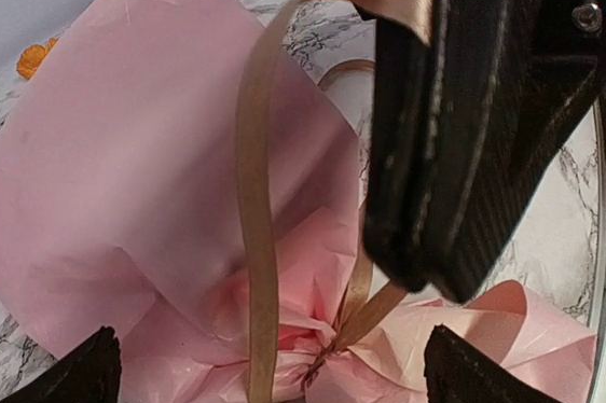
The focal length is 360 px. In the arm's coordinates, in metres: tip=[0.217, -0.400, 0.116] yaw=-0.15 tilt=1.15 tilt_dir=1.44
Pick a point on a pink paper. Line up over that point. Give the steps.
Pink paper: pixel (104, 217)
Where the gripper would land: (279, 380)
Error right in the picture: about -0.068 m
Error up in the picture: about 0.052 m
Picture right, in the arm's axes = (cos(yaw), sin(yaw)) = (cos(-0.15), sin(-0.15)) = (0.989, -0.149)
Picture up, in the arm's axes = (-sin(yaw), cos(yaw)) = (0.149, 0.989)
Move = error right * picture right + error up * picture up = -0.068 * (0.989, -0.149) + 0.052 * (0.149, 0.989) = (-0.060, 0.062) m
Goal = tip + move = (0.217, -0.400) + (-0.060, 0.062) = (0.157, -0.338) m
Length of the move = sqrt((-0.060)^2 + 0.062^2) = 0.086 m
Lined up before moving (within 0.02 m)? 0.086 >= 0.02, so no
